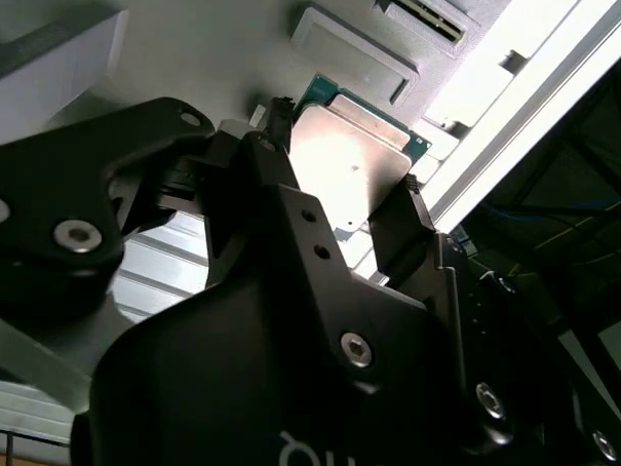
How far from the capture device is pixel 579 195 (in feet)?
3.836

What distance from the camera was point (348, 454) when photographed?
61 mm

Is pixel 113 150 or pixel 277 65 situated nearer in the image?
pixel 113 150

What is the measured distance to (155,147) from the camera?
9.2 cm

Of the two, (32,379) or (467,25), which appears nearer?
(32,379)

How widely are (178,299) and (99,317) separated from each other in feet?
0.820

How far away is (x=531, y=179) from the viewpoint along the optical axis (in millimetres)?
1136

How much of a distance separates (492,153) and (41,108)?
20.9 cm

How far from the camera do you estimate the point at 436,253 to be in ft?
0.396

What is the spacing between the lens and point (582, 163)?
110.4 cm

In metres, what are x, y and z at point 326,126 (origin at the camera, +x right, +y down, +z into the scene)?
(0.005, -0.035, 0.135)

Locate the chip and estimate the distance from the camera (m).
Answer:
(352, 162), 0.144 m

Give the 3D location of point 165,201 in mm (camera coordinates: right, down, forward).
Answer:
(-37, -8, 105)

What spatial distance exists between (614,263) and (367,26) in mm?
1547

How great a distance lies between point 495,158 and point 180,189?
7.10 inches

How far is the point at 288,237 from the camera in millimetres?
82

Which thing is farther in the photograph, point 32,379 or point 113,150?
point 113,150

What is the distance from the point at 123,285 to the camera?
11.78 inches
